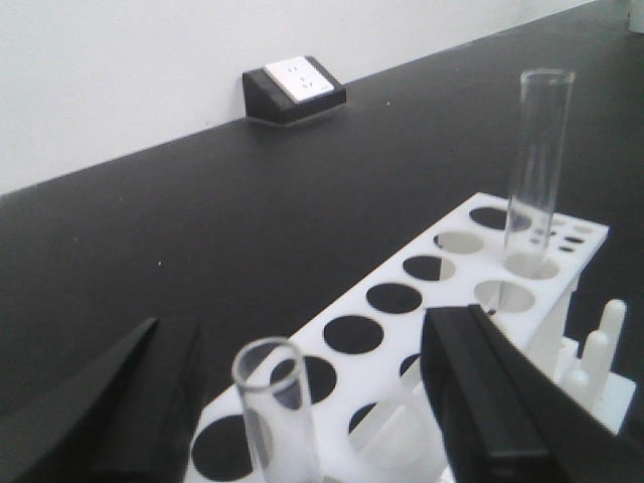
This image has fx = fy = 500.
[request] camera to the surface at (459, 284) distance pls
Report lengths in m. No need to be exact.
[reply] 0.20 metres
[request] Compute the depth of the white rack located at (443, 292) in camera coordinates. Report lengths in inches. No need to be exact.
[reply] 8 inches
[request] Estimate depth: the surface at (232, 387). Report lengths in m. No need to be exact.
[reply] 0.17 metres
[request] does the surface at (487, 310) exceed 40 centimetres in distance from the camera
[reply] No
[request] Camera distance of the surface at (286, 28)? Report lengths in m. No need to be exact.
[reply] 0.80 metres
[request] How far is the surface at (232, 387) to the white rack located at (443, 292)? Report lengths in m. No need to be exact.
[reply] 0.09 metres
